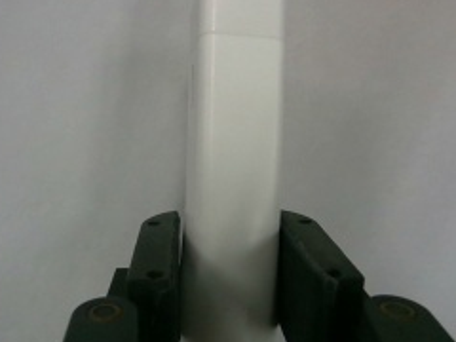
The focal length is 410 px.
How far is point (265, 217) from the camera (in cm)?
7.9
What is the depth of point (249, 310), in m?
0.08
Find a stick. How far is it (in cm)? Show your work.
Location: (230, 179)
Endpoints: (185, 190), (277, 192)
Apparent size = √((277 - 185)² + (192 - 190)²) = 92 px
Real size ≈ 1.8 cm
Depth = focal length × real size / apparent size = 410 × 1.8 / 92 = 8.0 cm
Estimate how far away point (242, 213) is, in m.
0.08
